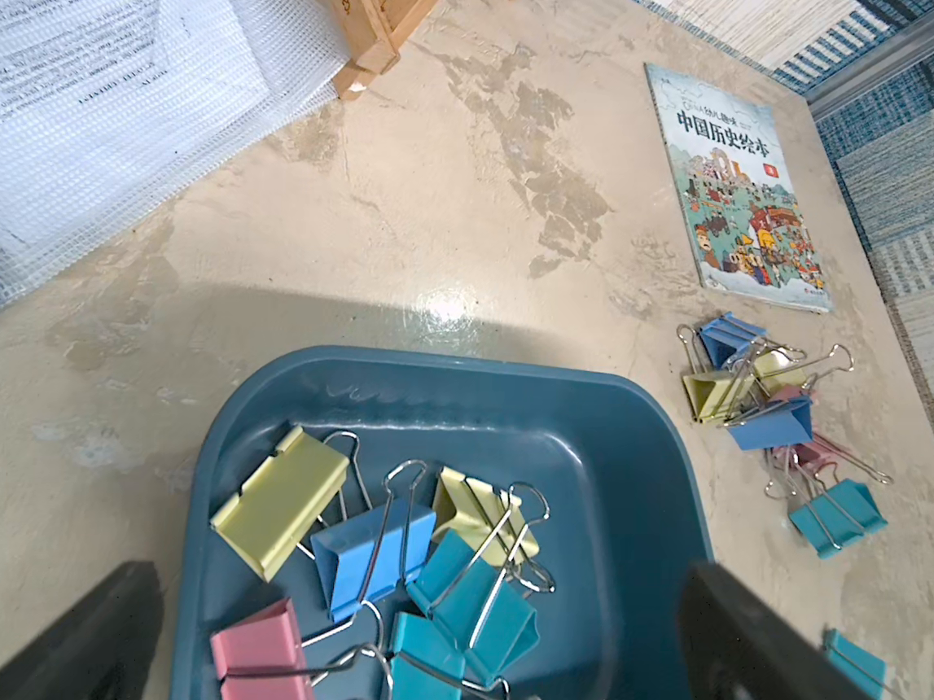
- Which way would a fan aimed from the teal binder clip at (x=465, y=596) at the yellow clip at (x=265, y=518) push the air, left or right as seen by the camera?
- left
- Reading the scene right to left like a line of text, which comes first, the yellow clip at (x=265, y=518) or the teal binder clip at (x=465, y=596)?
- the teal binder clip
